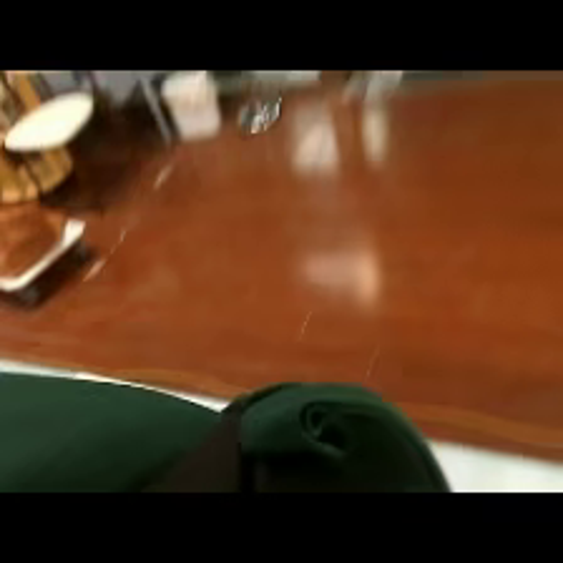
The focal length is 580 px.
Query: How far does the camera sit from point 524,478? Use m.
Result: Roughly 0.664 meters from the viewpoint.
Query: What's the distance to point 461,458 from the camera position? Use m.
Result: Estimated at 0.707 meters.
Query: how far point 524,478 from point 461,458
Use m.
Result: approx 0.071 meters
